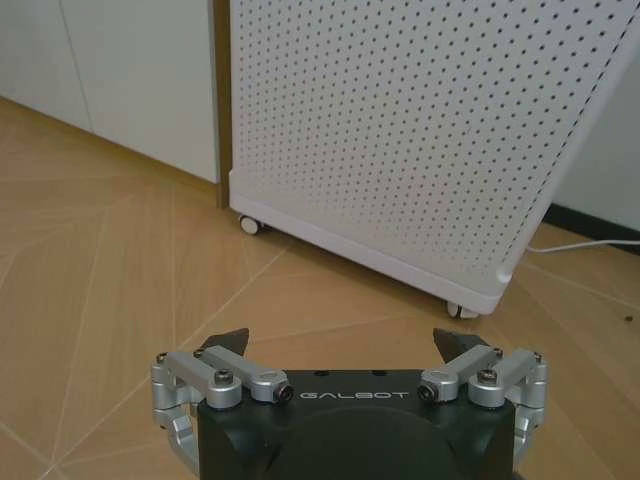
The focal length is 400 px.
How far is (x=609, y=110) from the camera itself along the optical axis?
2.907 ft

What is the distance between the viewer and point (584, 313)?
80.5 cm

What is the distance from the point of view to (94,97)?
3.049 ft

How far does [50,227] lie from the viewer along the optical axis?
820 millimetres

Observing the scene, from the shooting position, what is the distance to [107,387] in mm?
562

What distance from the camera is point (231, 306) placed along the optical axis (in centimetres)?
70.9

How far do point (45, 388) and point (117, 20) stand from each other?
27.19 inches

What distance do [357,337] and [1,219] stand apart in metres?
0.776

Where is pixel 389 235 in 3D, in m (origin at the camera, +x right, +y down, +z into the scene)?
(0.117, -0.016, 0.691)

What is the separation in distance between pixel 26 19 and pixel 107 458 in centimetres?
97.9

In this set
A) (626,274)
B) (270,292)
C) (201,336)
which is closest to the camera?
(201,336)

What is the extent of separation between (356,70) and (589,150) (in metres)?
0.700

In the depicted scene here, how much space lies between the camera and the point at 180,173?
0.989 meters

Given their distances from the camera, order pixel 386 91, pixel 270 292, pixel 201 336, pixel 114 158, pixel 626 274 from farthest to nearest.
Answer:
pixel 114 158, pixel 626 274, pixel 270 292, pixel 201 336, pixel 386 91

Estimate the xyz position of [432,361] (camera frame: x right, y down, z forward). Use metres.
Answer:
(0.186, 0.197, 0.664)

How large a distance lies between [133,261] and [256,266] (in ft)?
0.783

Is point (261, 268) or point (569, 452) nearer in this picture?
point (569, 452)

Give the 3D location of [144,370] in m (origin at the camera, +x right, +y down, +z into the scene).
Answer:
(-0.265, 0.188, 0.585)

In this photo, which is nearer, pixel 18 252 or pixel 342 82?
pixel 342 82

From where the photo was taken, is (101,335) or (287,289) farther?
(287,289)

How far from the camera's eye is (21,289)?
68.2cm

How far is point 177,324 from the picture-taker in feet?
2.176

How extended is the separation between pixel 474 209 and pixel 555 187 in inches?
4.31
